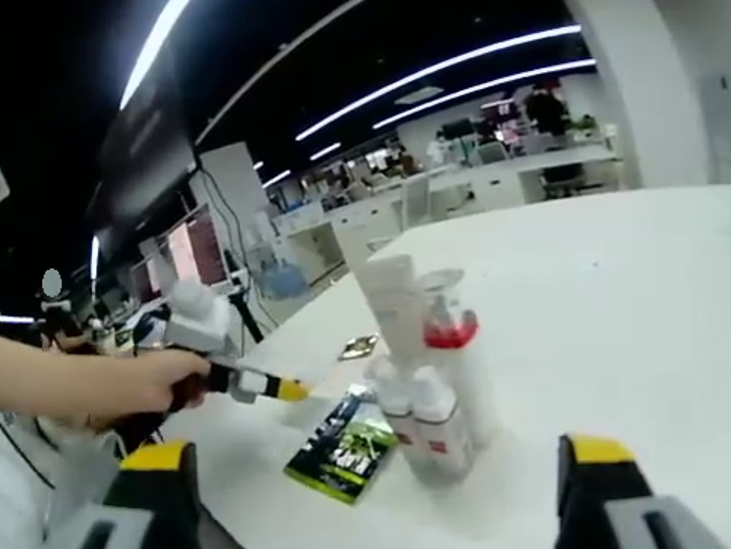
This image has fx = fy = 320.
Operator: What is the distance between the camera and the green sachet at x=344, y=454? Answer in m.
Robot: Roughly 0.300 meters
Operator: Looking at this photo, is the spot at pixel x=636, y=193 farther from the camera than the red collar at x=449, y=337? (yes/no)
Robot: Yes
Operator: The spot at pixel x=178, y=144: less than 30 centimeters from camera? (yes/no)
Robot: No
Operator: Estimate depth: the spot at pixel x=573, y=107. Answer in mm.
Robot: Roughly 4049 millimeters
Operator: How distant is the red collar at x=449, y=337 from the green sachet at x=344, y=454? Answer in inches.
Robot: Roughly 7.4 inches
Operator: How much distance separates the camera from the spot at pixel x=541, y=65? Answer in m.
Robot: Roughly 3.984 meters
